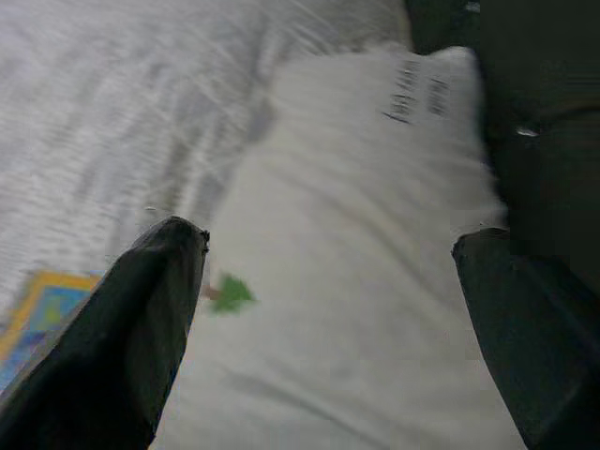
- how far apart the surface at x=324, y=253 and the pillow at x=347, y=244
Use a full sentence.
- The Euclidean distance from the surface at x=324, y=253 to the pillow at x=347, y=244 measures 2.0 cm.
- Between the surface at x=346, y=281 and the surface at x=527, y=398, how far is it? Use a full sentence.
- The direct distance between the surface at x=527, y=398 and the surface at x=346, y=281 works out to 22.3 cm.
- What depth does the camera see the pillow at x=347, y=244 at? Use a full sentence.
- The estimated depth of the pillow at x=347, y=244 from the camera is 31.2 cm.
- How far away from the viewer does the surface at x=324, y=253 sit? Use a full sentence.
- From the lens, the surface at x=324, y=253 is about 31.0 cm away.
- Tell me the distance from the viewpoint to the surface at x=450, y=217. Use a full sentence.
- From where the picture was taken, the surface at x=450, y=217 is about 33.7 cm away.
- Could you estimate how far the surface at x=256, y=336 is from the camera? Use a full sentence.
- The surface at x=256, y=336 appears at a camera distance of 28.9 cm.
